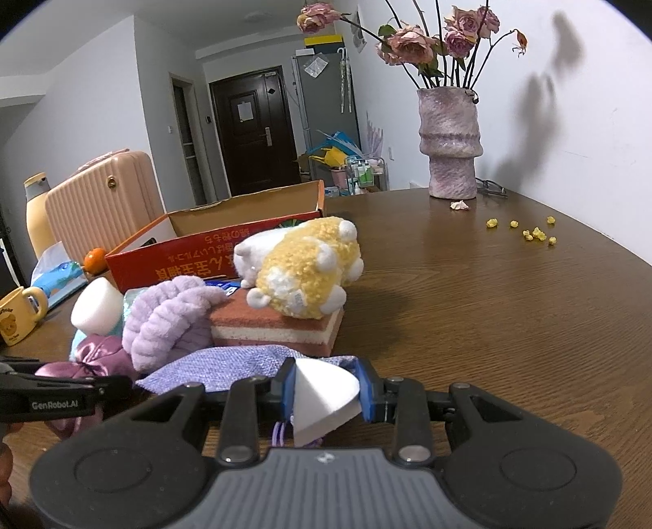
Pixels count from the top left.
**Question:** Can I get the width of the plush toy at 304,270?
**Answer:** 5.3 centimetres.

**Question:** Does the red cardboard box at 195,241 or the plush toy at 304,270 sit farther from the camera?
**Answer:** The red cardboard box.

